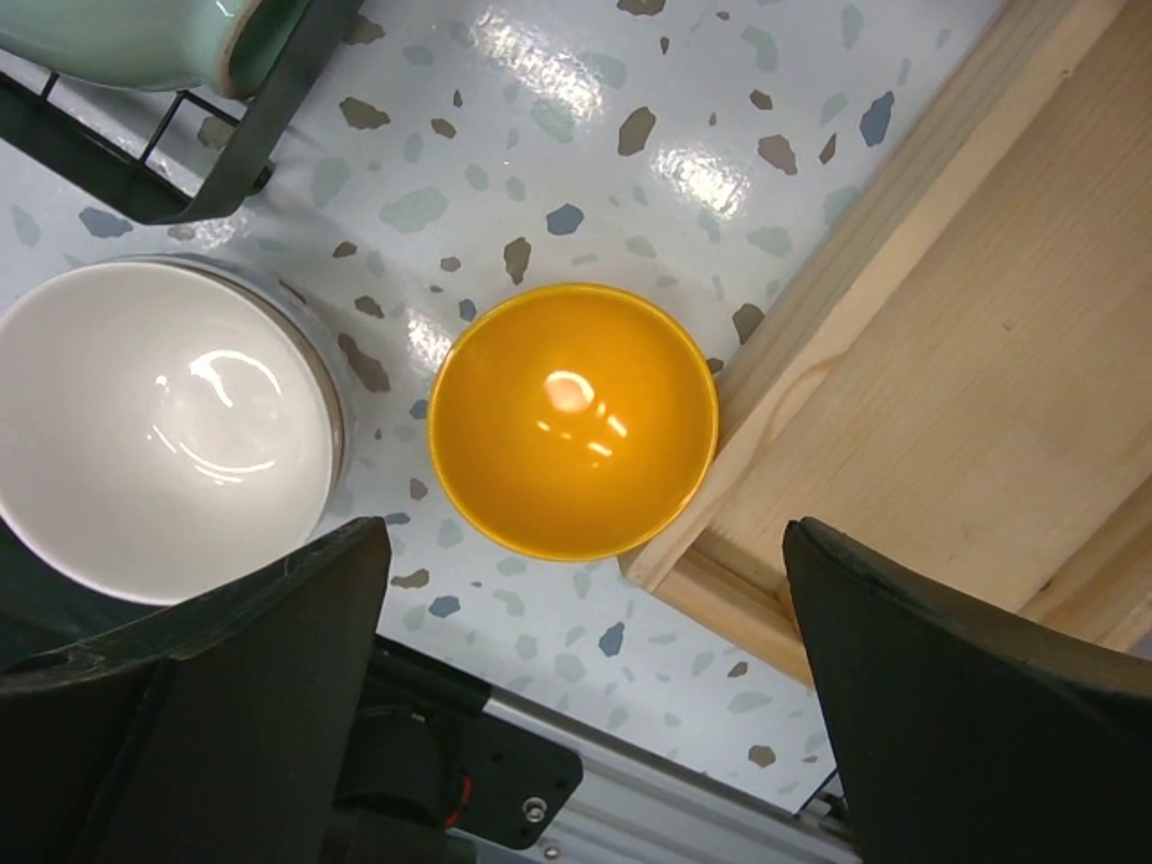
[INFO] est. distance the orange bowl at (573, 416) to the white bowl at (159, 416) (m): 0.182
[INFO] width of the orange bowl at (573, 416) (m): 0.110
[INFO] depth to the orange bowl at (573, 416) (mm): 305
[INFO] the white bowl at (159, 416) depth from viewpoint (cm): 30.8
